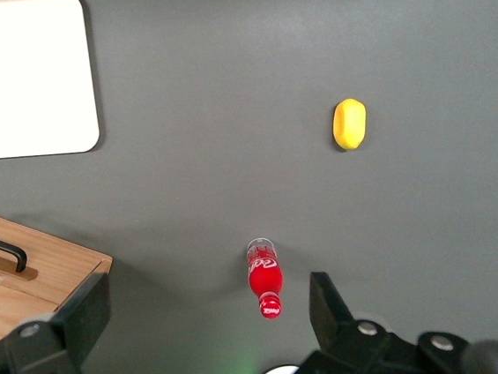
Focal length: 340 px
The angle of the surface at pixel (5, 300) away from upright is 9°.
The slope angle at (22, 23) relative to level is 2°.
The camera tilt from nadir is 14°.
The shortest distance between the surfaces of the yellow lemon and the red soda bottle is 20.3 cm.
